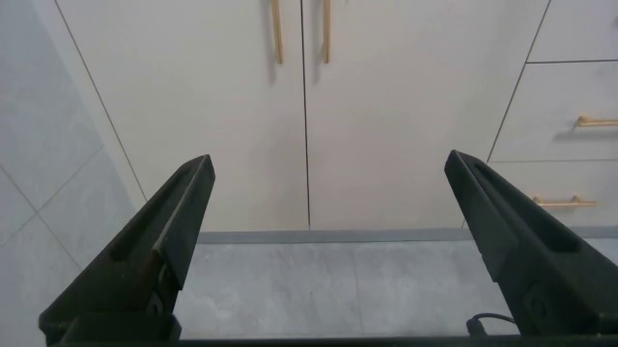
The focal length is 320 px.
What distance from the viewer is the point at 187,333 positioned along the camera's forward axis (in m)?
0.768

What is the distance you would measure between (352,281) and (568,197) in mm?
624

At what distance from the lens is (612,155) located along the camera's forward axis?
2.449 ft

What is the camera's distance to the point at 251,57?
0.572 meters

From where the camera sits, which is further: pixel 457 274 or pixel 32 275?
pixel 457 274

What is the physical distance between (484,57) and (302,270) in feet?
2.247

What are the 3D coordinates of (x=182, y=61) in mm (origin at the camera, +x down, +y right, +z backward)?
(-213, -228, -573)

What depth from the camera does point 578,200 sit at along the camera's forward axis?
33.12 inches

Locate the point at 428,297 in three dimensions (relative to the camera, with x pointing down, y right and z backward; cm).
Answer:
(32.1, 32.2, -83.2)

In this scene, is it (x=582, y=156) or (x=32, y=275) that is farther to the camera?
(x=582, y=156)

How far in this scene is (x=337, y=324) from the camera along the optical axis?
78.5 centimetres

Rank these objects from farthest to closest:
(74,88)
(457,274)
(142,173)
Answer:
(457,274), (142,173), (74,88)

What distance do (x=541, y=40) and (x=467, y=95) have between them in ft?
0.485

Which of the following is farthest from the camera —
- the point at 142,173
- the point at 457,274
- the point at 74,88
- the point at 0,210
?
the point at 457,274

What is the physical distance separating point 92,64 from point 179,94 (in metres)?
0.158

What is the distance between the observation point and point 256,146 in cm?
69.4

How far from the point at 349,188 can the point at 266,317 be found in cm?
39.2

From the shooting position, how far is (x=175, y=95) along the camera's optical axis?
2.021ft

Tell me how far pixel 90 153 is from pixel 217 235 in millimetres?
435

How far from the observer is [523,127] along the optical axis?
0.676 m

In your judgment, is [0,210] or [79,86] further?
[79,86]

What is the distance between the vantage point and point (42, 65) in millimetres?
524

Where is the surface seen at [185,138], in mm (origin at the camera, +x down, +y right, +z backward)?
(-84, -262, -677)
